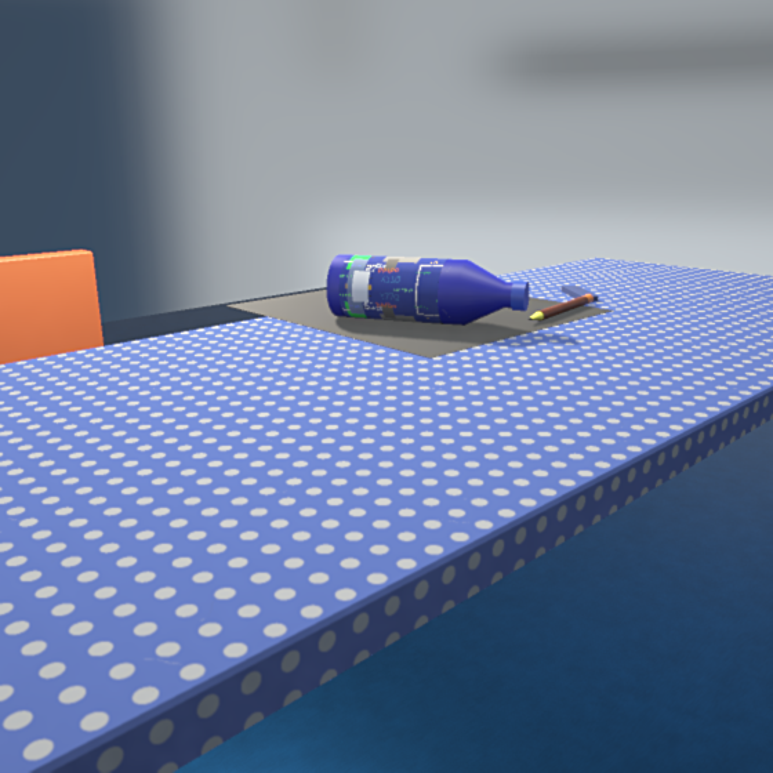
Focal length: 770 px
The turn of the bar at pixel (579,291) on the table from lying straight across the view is 83 degrees.
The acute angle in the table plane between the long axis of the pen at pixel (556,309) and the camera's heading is 39 degrees.
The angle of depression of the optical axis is 17 degrees.
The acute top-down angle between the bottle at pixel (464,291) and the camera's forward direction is 69 degrees.
